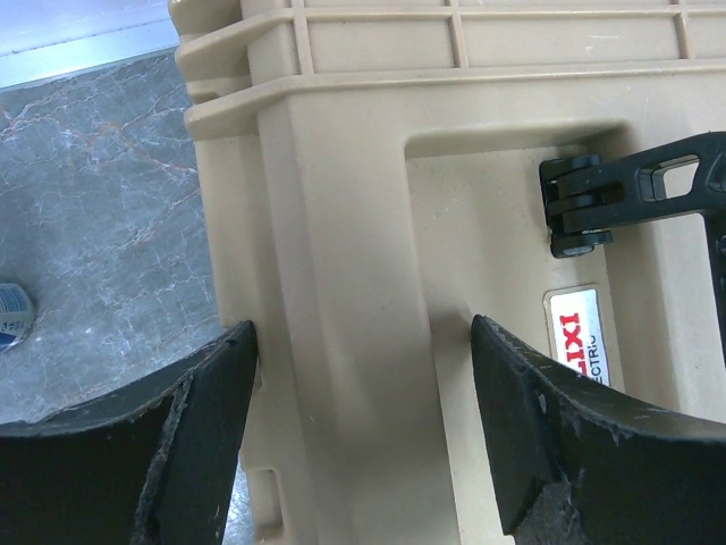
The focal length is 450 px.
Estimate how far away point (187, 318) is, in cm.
31.5
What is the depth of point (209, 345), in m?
0.118
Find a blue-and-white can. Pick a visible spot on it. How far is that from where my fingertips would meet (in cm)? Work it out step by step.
Where the fingertips would meet: pixel (363, 332), depth ≈ 14.9 cm
Blue-and-white can: pixel (16, 305), depth ≈ 27.7 cm
Ahead = object depth - fingertip depth = 27.7 - 14.9 = 12.8 cm
Right of the fingertips ≈ -22.1 cm
Down from the fingertips ≈ 0.1 cm
Straight-line distance = √(ahead² + right² + down²) = √(12.8² + (-22.1)² + 0.1²) = 25.5 cm
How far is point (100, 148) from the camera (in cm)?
30.7
